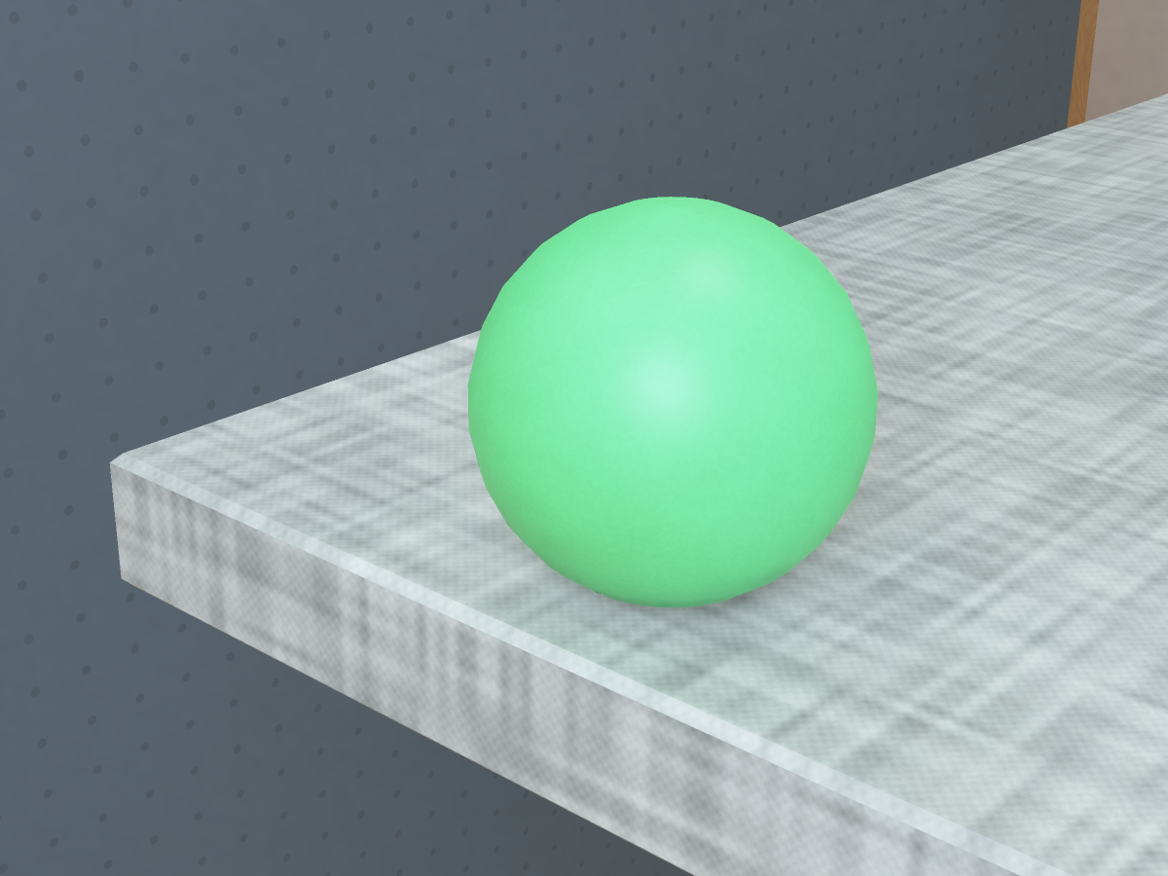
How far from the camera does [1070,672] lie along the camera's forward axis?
0.279m

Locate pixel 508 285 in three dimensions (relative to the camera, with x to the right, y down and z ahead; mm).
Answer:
(-12, -24, 284)

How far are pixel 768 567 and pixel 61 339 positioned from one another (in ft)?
1.488

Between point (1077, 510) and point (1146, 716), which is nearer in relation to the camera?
point (1146, 716)

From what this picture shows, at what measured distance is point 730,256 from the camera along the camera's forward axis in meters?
0.268

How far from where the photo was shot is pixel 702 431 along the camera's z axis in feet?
0.852

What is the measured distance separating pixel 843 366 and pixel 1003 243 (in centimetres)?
24.5

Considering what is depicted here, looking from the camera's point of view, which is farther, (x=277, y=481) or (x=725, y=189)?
(x=725, y=189)

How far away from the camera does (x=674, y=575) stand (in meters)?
0.273

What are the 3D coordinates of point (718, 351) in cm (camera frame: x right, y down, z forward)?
(2.0, -1.3, 26.0)

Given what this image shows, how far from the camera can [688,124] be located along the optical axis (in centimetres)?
92.3

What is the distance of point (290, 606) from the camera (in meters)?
0.329

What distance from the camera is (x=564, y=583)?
305mm

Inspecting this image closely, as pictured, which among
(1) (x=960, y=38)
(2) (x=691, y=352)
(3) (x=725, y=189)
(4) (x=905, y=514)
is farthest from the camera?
(1) (x=960, y=38)

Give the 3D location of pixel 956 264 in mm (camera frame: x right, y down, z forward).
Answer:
(100, -47, 481)

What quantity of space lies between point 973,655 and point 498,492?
0.080 m

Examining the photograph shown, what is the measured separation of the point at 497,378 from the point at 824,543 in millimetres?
79

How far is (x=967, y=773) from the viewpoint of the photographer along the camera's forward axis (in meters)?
0.253

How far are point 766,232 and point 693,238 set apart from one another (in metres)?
0.014

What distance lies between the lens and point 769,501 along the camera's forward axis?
266mm

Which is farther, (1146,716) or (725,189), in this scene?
(725,189)

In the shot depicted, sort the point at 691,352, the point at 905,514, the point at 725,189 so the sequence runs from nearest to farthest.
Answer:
the point at 691,352, the point at 905,514, the point at 725,189

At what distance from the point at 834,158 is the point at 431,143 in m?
0.330
